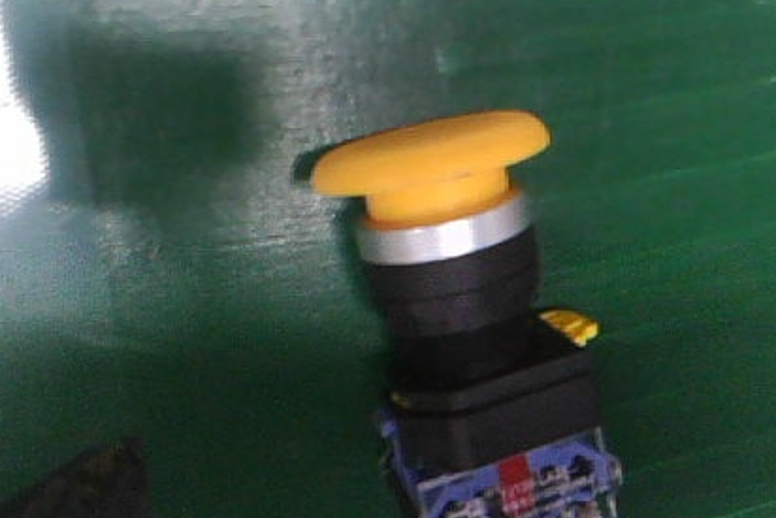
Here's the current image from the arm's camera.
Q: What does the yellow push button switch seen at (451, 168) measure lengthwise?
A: Approx. 1.6 inches
